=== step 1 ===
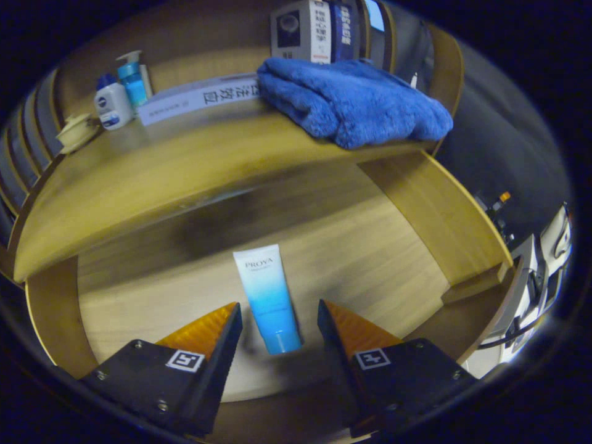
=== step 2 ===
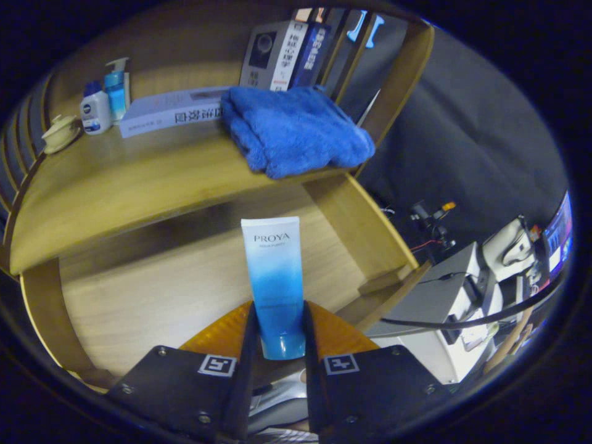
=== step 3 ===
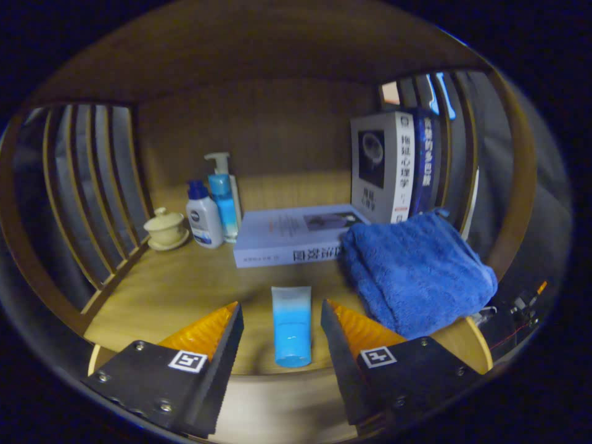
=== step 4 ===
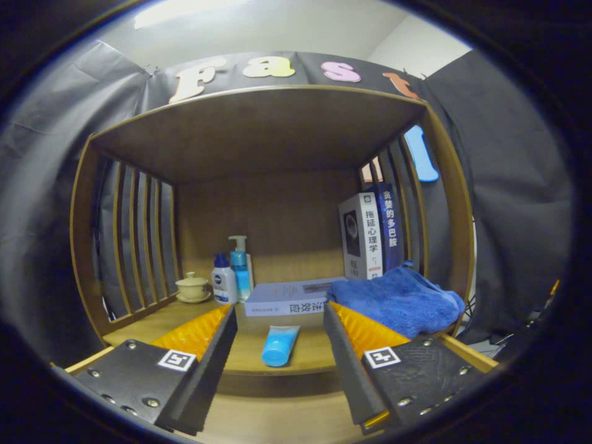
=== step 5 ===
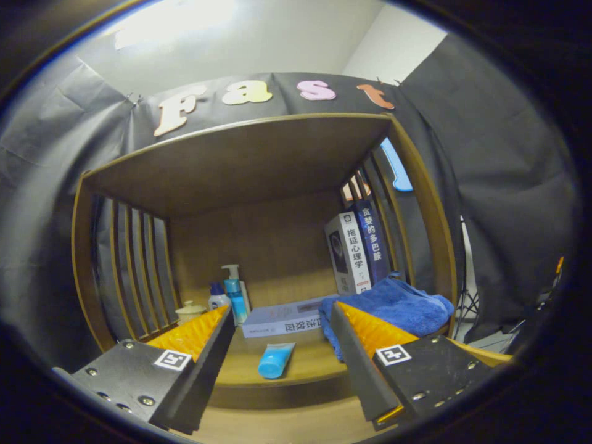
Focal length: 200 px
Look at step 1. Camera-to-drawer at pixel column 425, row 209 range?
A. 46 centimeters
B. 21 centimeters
B. 21 centimeters
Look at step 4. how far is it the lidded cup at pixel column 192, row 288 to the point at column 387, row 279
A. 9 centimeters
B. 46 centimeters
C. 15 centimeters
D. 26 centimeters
B. 46 centimeters
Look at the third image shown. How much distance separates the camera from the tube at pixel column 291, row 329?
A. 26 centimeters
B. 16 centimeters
B. 16 centimeters
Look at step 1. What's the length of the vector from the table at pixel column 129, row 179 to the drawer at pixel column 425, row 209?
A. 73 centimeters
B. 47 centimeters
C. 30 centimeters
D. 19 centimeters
C. 30 centimeters
